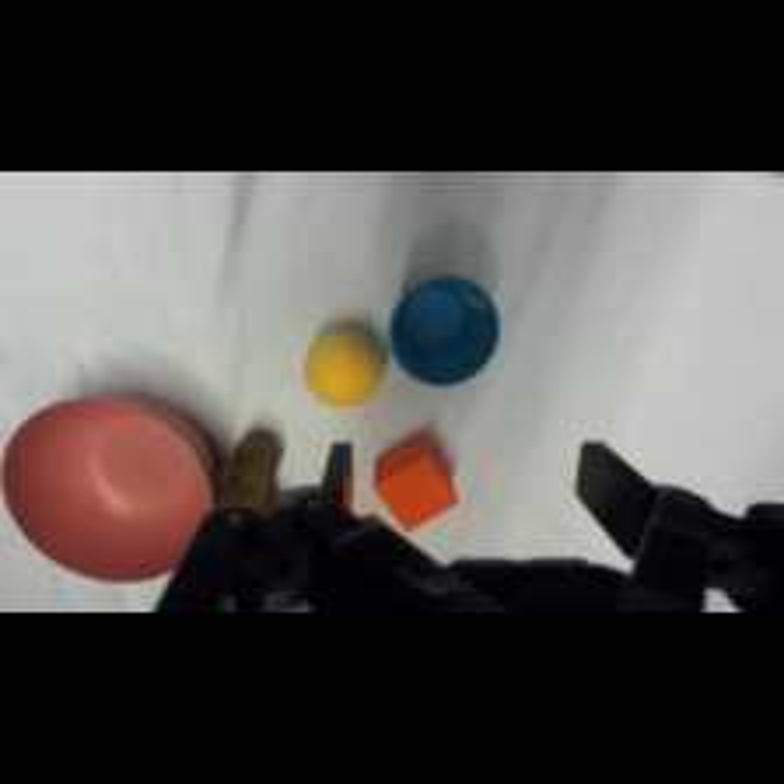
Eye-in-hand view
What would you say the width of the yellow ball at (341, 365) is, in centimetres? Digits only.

6.2

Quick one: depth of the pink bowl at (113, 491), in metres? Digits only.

0.417

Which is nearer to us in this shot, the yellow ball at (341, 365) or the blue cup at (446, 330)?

yellow ball

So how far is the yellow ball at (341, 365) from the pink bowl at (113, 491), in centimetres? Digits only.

27.7

